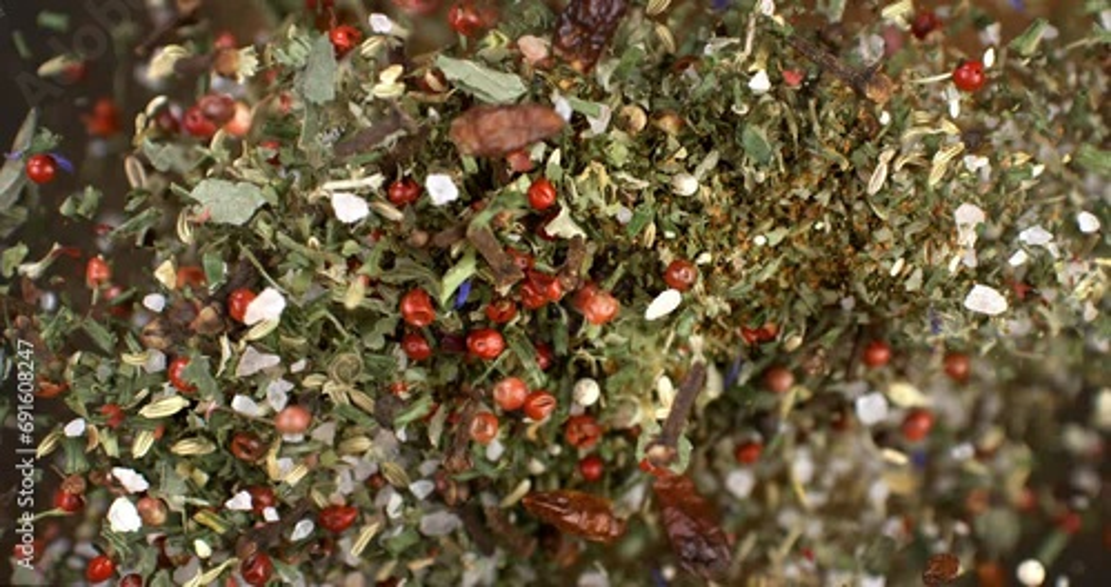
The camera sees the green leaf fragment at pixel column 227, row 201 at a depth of 25.5 centimeters.
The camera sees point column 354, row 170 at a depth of 25.4 centimeters.
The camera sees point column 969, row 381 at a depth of 30.6 centimeters.
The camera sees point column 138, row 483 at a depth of 26.5 centimeters.
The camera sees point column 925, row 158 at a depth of 26.5 centimeters.
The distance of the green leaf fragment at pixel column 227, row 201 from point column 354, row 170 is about 1.8 centimeters.
